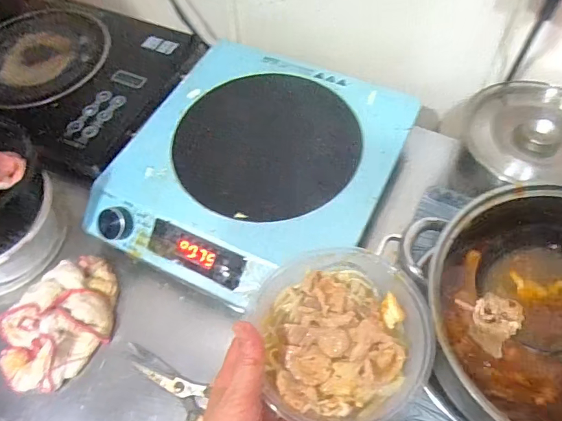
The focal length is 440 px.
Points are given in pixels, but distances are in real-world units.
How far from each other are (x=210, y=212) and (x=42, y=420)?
291mm

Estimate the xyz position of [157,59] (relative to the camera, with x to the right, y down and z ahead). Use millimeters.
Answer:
(-195, -238, 702)

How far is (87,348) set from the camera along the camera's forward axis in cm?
50.7

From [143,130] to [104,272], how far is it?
19.2 centimetres

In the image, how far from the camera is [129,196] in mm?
533

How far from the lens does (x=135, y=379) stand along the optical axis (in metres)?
0.499

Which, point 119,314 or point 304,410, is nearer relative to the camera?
point 304,410

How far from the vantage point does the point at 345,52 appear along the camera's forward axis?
776 mm

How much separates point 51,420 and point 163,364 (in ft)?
0.422

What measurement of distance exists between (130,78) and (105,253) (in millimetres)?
291

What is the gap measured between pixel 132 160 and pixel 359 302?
34.9cm

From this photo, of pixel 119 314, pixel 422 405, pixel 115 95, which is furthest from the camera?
pixel 115 95

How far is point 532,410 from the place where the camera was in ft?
1.277

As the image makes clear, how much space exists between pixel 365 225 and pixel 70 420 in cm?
38.8

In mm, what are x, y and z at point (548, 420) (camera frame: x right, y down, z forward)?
(230, 181, 382)

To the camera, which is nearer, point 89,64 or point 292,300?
point 292,300

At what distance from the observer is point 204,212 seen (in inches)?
20.88

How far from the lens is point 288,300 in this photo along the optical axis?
372 mm

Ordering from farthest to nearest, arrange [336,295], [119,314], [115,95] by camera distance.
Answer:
[115,95]
[119,314]
[336,295]

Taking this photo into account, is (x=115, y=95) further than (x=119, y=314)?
Yes

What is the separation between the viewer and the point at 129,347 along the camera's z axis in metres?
0.519

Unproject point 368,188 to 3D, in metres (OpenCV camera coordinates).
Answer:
(0.104, -0.026, 0.526)

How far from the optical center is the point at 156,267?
0.542 m
